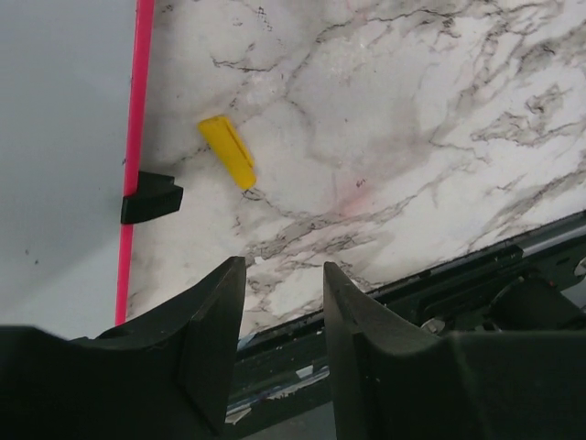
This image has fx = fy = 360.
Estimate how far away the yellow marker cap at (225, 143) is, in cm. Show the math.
Actual size ≈ 4.1 cm
Endpoints: (209, 118), (253, 184)
Apparent size = √((253 - 209)² + (184 - 118)²) = 79 px
Distance from the camera = focal length · actual size / apparent size = 360 · 4.1 / 79 = 18.7 cm
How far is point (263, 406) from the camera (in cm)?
34.3
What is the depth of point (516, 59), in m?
0.210
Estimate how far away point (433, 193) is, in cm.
25.3
